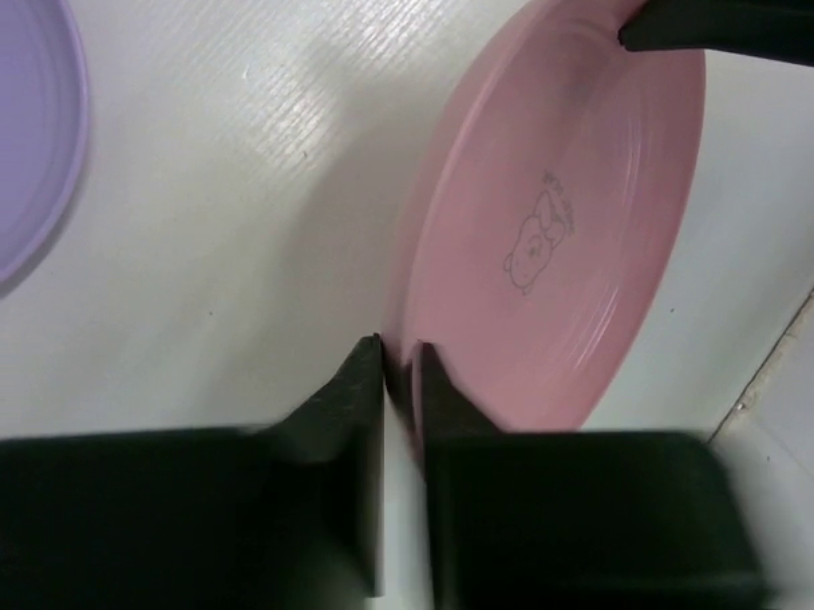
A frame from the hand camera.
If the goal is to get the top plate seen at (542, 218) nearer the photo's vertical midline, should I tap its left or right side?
right
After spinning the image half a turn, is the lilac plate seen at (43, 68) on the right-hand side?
yes
